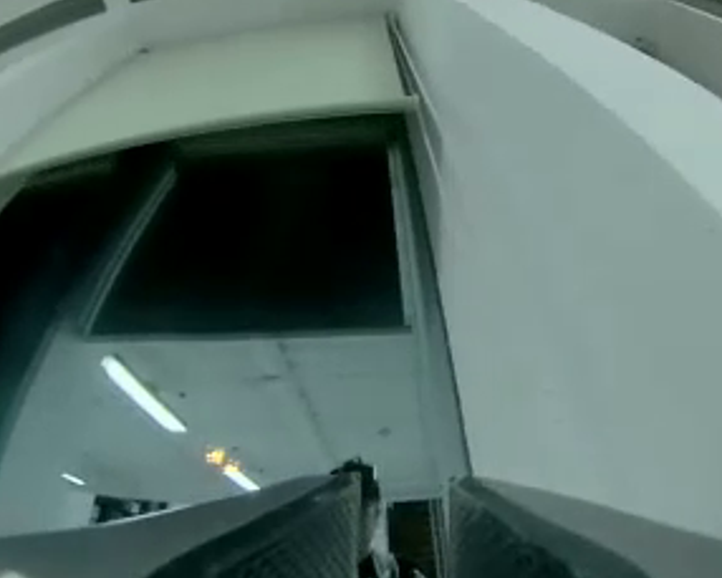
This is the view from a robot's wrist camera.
Question: Report the depth value at the spot at (99,13). Report lengths in mm. A rough figure will do.
Answer: 1010 millimeters or so.

Question: What's the depth of the spot at (667,460) in this frame, in mm? A rough figure will do.
Answer: Roughly 87 millimeters from the viewpoint.

Question: Of the two, the spot at (566,51) and the spot at (586,268), which one is farther back?
Answer: Probably the spot at (566,51).

Question: In this image, which is closer: the spot at (705,314) or the spot at (372,26)?
Answer: The spot at (705,314), I think.

Question: How far from the camera would you say the spot at (200,526) is, in mm? A rough figure will do.
Answer: It's about 68 millimeters away.

